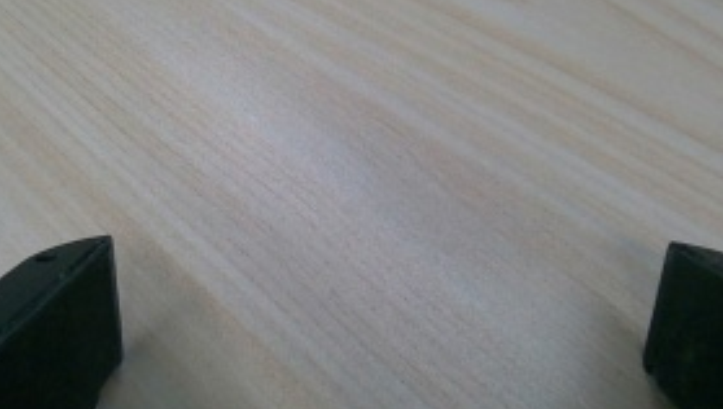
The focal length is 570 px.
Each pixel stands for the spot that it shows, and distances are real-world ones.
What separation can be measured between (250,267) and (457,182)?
45mm

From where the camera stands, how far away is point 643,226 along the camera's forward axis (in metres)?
0.114

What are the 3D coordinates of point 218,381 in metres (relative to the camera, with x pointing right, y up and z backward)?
(-0.024, -0.030, -0.094)

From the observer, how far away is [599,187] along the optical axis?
0.117 metres

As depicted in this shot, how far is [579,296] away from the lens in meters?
0.106

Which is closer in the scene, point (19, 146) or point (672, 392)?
point (672, 392)

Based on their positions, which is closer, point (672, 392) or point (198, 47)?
point (672, 392)

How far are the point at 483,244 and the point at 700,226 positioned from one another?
44mm

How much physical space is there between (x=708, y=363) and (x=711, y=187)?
0.054 metres

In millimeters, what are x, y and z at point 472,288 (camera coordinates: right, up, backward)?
(20, -16, -105)

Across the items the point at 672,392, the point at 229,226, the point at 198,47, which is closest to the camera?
the point at 672,392

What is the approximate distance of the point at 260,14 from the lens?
0.136m

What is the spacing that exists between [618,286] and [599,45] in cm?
6.1

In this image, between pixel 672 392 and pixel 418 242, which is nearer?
pixel 672 392

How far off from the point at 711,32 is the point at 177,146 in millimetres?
128

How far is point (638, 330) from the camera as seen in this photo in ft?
0.340

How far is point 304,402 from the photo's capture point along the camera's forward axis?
0.306 ft

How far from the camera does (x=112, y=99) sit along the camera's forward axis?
12.1cm

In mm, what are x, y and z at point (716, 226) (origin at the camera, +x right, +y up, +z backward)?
(70, -4, -115)

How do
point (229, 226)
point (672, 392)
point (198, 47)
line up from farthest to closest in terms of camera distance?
point (198, 47) → point (229, 226) → point (672, 392)

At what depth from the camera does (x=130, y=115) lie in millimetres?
119

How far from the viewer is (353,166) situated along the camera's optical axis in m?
0.116

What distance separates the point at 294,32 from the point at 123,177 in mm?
52
